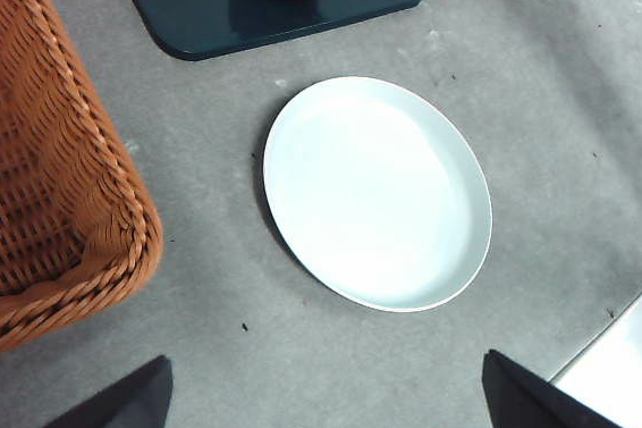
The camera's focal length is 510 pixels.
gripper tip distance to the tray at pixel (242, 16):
35.2cm.
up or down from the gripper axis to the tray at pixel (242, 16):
Up.
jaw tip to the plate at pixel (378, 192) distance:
28.3cm.
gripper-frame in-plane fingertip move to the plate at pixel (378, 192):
Right 3.6cm, down 3.0cm.
